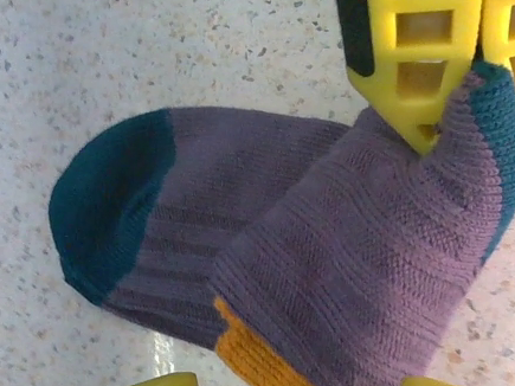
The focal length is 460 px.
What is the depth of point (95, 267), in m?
0.17
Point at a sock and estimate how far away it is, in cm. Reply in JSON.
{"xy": [345, 283], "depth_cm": 10.7}
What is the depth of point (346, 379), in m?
0.10
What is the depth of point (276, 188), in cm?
15.5
